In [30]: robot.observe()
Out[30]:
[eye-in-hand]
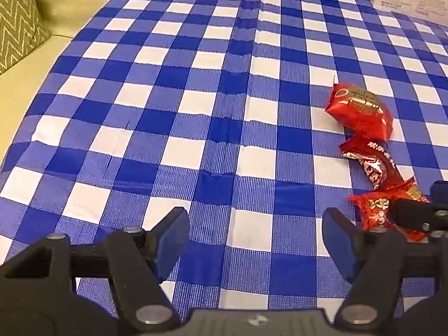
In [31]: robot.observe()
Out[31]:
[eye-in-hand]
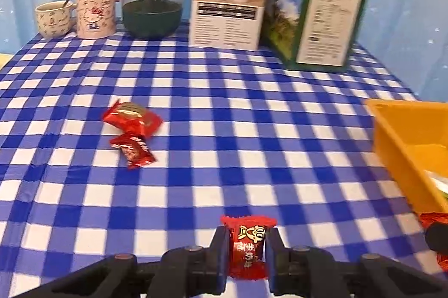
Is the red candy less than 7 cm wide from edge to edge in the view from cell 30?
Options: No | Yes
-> Yes
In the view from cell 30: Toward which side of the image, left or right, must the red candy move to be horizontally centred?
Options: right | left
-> left
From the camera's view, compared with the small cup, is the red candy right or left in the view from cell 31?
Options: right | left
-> right
